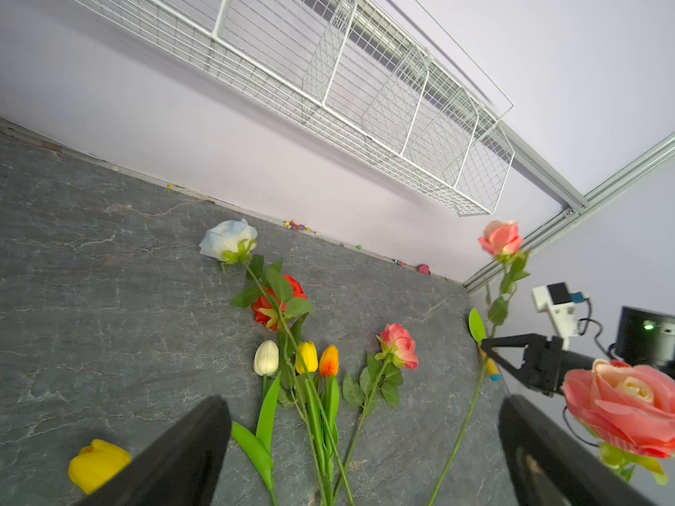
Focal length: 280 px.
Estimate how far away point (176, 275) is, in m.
0.421
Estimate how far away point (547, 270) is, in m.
0.806
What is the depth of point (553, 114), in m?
0.552
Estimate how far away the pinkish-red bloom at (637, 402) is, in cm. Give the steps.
Real size ~ 6.3 cm
Opposite edges: (630, 452), (644, 365)
Size in pixels = sqrt((644 - 630)**2 + (452 - 365)**2) = 88 px
Depth = focal length * real size / size in pixels = 280 * 6.3 / 88 = 20.0 cm
